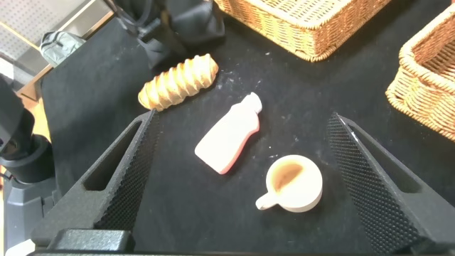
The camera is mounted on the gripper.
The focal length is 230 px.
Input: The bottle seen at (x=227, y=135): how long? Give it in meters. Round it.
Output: about 0.11 meters
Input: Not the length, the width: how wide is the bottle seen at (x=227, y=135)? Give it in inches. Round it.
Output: about 2 inches
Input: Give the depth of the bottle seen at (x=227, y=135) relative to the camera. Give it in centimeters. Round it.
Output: about 30 centimeters
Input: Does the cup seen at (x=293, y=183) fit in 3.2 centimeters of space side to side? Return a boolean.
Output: false
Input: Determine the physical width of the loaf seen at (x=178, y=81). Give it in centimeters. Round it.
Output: about 5 centimeters
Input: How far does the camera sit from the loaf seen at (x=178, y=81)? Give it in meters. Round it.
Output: about 0.38 meters
